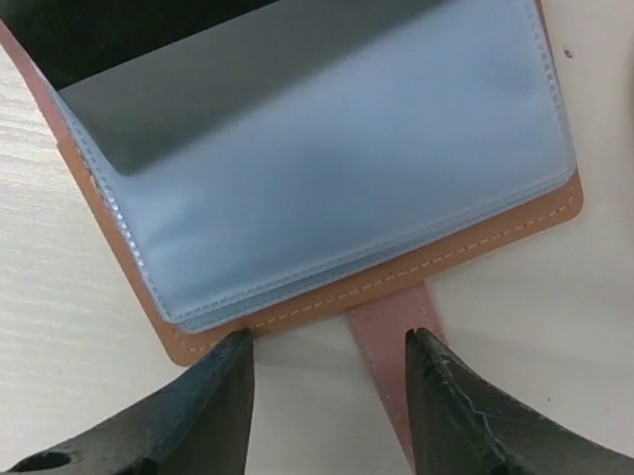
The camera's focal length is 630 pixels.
The picture puts pixel (147,373) at a depth of 15.2 cm.
Depth-wise, of pixel (433,248) and pixel (525,434), the nearer is pixel (525,434).
Looking at pixel (397,79) and pixel (216,408), the camera sits closer to pixel (216,408).
